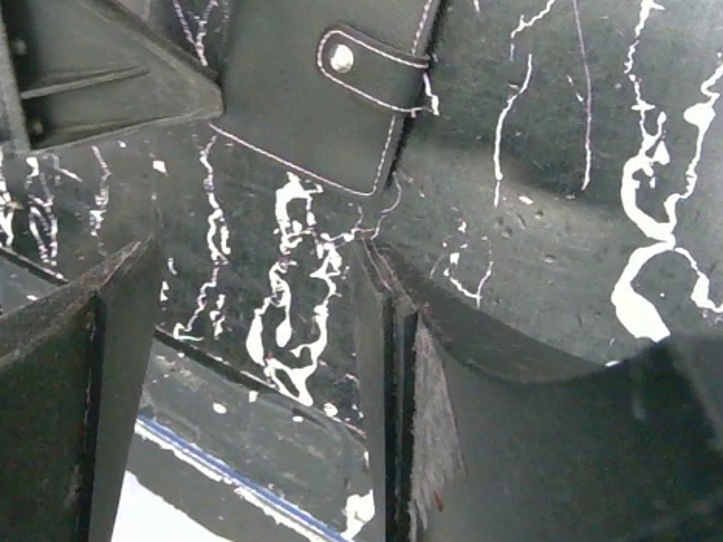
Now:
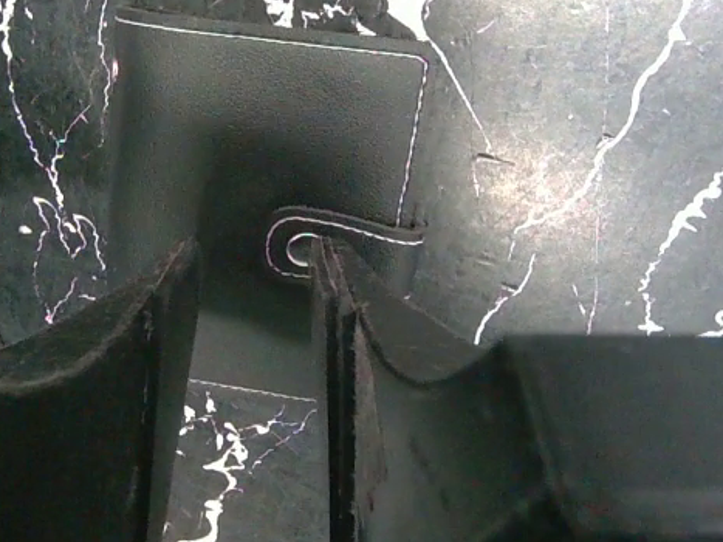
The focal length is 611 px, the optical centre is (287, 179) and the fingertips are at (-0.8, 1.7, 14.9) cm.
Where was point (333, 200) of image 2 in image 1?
[366, 24]
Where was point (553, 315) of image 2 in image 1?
[556, 106]
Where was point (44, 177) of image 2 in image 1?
[195, 51]
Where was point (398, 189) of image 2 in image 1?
[416, 25]
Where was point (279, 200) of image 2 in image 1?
[330, 20]
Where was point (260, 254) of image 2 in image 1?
[315, 57]
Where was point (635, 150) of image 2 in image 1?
out of view
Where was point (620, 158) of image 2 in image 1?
out of view
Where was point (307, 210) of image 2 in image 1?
[348, 29]
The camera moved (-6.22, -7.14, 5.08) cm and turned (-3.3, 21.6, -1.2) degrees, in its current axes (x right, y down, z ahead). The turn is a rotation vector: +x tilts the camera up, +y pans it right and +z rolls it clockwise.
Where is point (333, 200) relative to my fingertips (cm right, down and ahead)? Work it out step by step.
Same point in image 1: (366, 24)
Lens distortion: small
Without the rotation = (366, 24) rotated by (3.3, -21.6, 1.2) degrees = (135, -19)
Shift in y = -19 − 200 = -219 px
Pixels from centre = -19 − 179 = -198 px
Depth = (focal length × move down − pixels from centre × move ahead) ÷ shift = (611 × (-7.14) − (-198) × 5.08) ÷ (-219) = (-4362.54 − (-1005.84)) ÷ (-219) = -3356.7 ÷ (-219) = 15.3 cm
Right of the camera = (x − centre x) × depth ÷ focal length = (333 − 287) × 15.3 ÷ 611 = 1.2 cm
Down from the camera = (y − centre y) × depth ÷ focal length = (200 − 179) × 15.3 ÷ 611 = 0.5 cm
From the fingertips = (right, down, depth) − fingertips = (1.2, 0.5, 15.3) − (-0.8, 1.7, 14.9) = (2.0, -1.2, 0.4) cm
Between the fingers? maybe
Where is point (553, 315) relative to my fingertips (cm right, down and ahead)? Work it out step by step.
Same point in image 1: (556, 106)
Lens distortion: small
Without the rotation = (556, 106) rotated by (3.3, -21.6, 1.2) degrees = (313, 80)
Shift in x = 313 − 553 = -240 px
Pixels from centre = 313 − 287 = 26 px
Depth = (focal length × move right − pixels from centre × move ahead) ÷ shift = (611 × (-6.22) − 26 × 5.08) ÷ (-240) = (-3800.42 − 132.08) ÷ (-240) = -3932.5 ÷ (-240) = 16.4 cm
Right of the camera = (x − centre x) × depth ÷ focal length = (553 − 287) × 16.4 ÷ 611 = 7.1 cm
Down from the camera = (y − centre y) × depth ÷ focal length = (315 − 179) × 16.4 ÷ 611 = 3.7 cm
From the fingertips = (right, down, depth) − fingertips = (7.1, 3.7, 16.4) − (-0.8, 1.7, 14.9) = (7.9, 2.0, 1.5) cm
Between the fingers? no
